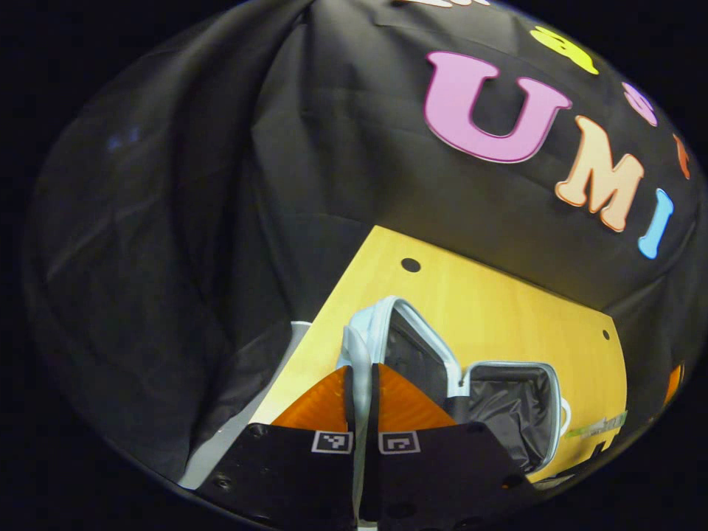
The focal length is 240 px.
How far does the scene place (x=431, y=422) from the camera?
75 mm

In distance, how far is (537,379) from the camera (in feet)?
1.031

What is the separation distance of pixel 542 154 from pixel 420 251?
45.7cm

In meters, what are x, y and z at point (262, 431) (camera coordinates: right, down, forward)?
(-0.036, 0.070, 0.062)

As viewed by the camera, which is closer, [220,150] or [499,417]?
[499,417]

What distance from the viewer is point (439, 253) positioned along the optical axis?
25.79 inches

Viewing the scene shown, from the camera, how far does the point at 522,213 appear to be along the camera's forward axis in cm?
48.3

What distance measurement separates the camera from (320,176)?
0.621m

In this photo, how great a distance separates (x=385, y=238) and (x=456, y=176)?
283 millimetres

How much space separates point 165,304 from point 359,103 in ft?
2.248

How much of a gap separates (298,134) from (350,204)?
10.90 inches

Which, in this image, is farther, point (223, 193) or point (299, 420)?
point (223, 193)

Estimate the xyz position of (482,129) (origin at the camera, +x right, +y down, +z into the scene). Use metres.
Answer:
(0.275, -0.343, 0.378)

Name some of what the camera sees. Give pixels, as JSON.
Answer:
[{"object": "greenish skin care packet", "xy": [596, 425]}]

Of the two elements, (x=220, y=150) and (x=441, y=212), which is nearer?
(x=220, y=150)

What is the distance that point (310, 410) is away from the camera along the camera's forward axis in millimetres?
87

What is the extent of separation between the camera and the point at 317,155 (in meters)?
0.572

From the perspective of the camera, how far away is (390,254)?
61.8cm
